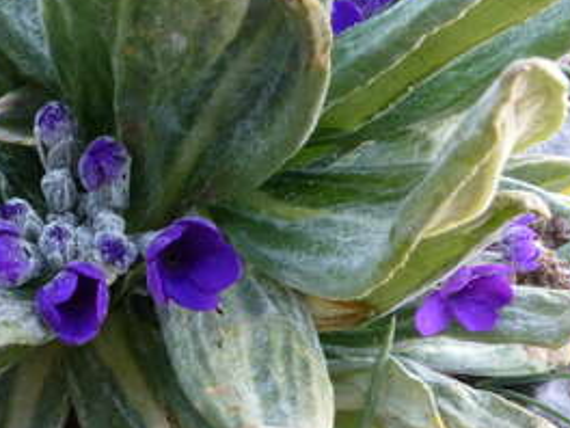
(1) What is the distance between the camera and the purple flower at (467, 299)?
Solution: roughly 26.0 cm
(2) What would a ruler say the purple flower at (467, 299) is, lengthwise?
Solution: roughly 1.7 cm
